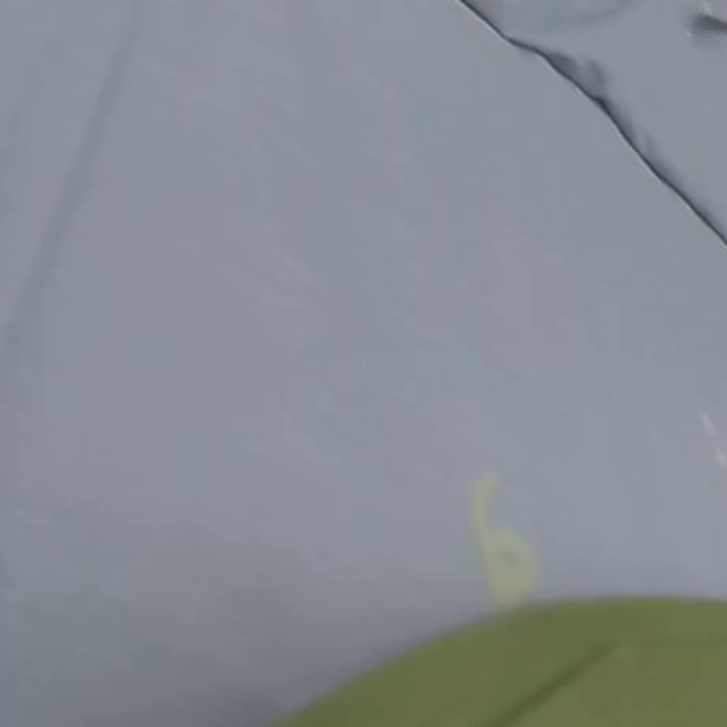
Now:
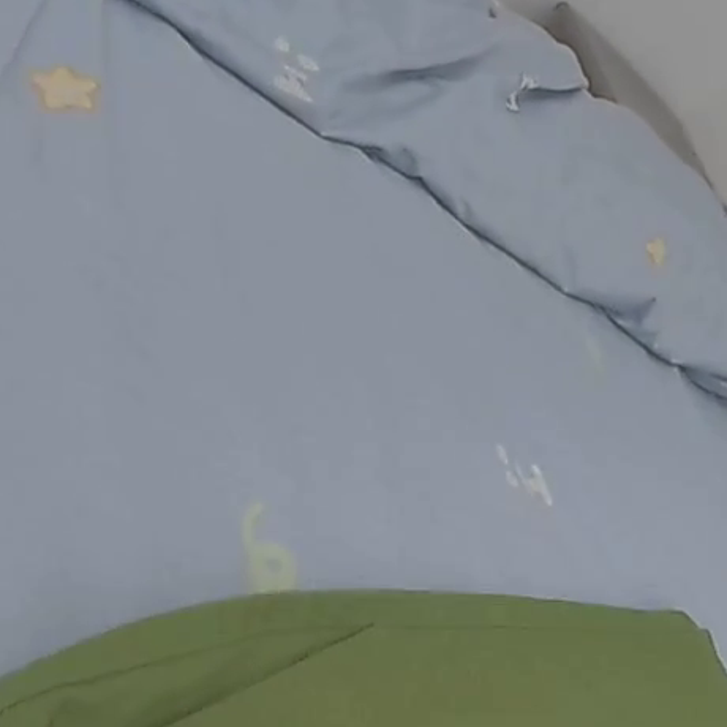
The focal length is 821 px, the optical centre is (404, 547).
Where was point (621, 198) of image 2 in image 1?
out of view
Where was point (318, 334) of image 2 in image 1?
[530, 263]
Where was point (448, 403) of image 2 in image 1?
[655, 361]
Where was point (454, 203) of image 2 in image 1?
[634, 132]
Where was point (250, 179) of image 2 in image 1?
[442, 70]
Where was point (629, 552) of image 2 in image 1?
out of view
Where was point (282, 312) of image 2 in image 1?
[492, 231]
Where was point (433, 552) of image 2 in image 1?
[660, 542]
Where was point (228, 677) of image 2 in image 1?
[487, 720]
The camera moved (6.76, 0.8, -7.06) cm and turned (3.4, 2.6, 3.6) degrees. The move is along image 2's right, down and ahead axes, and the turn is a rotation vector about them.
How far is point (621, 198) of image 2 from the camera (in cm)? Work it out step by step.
Match in image 1: out of view, so can't triangulate
Depth by eye ≈ 66.8 cm
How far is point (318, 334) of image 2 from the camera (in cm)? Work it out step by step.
Match in image 1: (530, 263)
Lens distortion: too large to triangulate
Depth by eye ≈ 37.7 cm
